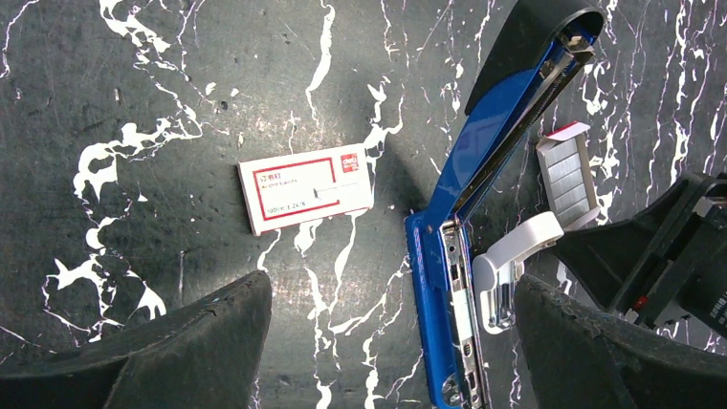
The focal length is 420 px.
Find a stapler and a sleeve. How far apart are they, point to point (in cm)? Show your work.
Stapler: pixel (478, 173), depth ≈ 21.6 cm
Sleeve: pixel (306, 186), depth ≈ 22.4 cm
Offset across the image ≈ 9.2 cm
Depth offset = 22.4 − 21.6 = 0.8 cm
Total distance = √(offset across the image² + depth offset²) = √(9.2² + 0.8²) = 9.2 cm
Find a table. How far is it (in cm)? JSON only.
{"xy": [143, 115], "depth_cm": 19.8}
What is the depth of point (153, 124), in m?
0.201
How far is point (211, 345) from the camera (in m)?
0.101
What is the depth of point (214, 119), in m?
0.213
